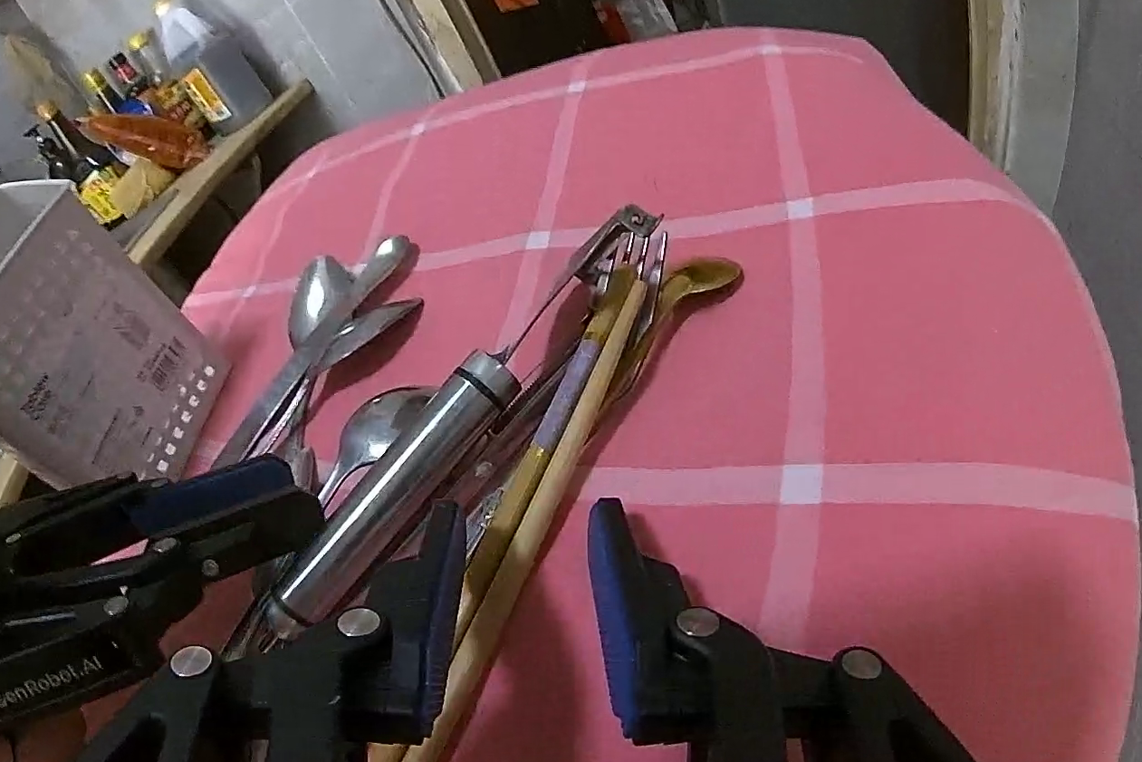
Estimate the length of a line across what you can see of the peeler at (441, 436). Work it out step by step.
Real size ~ 1.5 cm
Edge pixels: (419, 417), (464, 457)
Apparent size = sqrt((464 - 419)**2 + (457 - 417)**2) = 60 px
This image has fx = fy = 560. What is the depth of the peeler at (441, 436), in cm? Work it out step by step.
Distance from the camera = focal length * real size / apparent size = 560 * 1.5 / 60 = 14.0 cm
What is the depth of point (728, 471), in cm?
11.0
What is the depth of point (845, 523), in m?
0.09
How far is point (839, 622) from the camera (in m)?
0.08
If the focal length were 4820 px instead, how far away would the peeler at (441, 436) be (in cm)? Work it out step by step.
Distance from the camera = focal length * real size / apparent size = 4820 * 1.5 / 60 = 120.5 cm
